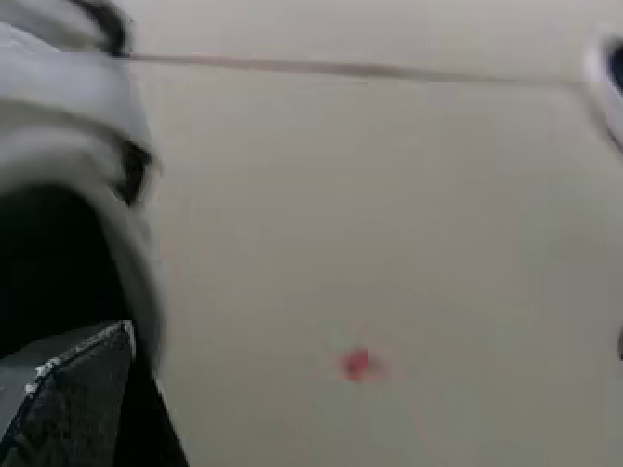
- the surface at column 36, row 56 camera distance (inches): 4
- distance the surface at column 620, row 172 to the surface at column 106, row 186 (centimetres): 27
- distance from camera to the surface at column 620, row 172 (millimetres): 323
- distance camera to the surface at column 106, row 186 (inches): 5
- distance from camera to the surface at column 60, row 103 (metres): 0.11
